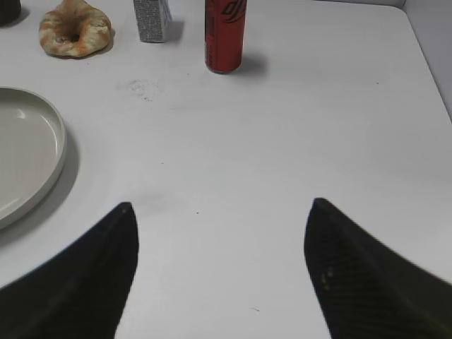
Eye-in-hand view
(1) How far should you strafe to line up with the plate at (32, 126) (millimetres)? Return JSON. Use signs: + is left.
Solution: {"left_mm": 232}
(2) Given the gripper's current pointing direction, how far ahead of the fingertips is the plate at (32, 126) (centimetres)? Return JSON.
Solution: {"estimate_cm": 31.5}
